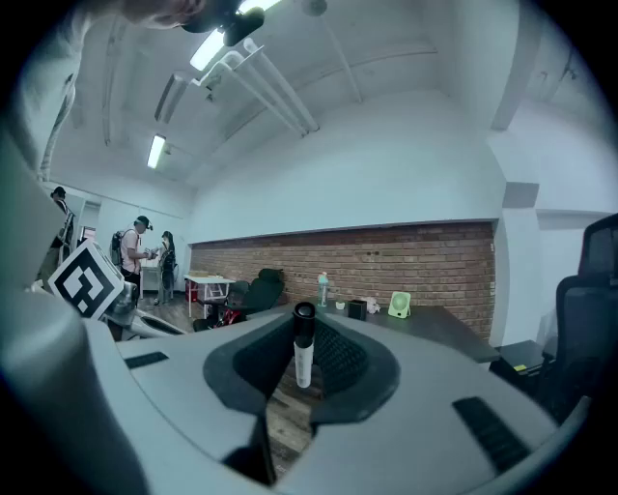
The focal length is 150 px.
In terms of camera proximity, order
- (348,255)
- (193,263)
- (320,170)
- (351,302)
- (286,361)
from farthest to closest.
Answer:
1. (193,263)
2. (320,170)
3. (348,255)
4. (351,302)
5. (286,361)

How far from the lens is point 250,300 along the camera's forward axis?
1.516 meters

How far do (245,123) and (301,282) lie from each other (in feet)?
8.388

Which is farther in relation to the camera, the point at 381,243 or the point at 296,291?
the point at 296,291

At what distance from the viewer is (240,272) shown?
2.164 meters

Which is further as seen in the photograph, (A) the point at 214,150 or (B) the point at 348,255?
(A) the point at 214,150

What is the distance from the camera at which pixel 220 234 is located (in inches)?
95.76

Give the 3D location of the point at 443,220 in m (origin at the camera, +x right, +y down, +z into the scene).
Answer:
(1.053, -0.182, 0.890)

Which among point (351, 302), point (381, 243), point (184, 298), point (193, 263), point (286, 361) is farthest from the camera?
point (193, 263)

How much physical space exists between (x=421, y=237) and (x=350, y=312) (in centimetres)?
89.9

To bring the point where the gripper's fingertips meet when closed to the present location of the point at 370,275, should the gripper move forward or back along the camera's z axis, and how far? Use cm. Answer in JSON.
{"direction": "forward", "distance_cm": 113.7}

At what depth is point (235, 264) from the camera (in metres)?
2.280

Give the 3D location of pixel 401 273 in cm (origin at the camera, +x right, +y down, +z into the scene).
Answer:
(79.2, 24.6, 111.3)

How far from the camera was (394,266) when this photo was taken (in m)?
1.151

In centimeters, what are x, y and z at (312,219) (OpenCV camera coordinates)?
(4.1, -25.0, 148.4)

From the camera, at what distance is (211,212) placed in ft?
9.263

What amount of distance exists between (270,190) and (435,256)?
1996 millimetres

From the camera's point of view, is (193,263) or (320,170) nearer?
(320,170)

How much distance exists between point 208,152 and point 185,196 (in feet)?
6.333

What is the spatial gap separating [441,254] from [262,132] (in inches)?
116.76

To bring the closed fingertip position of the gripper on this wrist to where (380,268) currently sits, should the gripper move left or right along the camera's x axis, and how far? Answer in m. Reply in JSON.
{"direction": "right", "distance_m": 0.649}

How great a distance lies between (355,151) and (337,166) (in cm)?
25.9

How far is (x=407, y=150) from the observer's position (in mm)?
1076

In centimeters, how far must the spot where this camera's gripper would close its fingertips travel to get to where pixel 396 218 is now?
123.9

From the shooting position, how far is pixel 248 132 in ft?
6.745

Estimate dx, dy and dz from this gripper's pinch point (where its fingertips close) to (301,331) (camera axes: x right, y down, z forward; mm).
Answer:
(2, 13, -6)

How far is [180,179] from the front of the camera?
3.247 metres
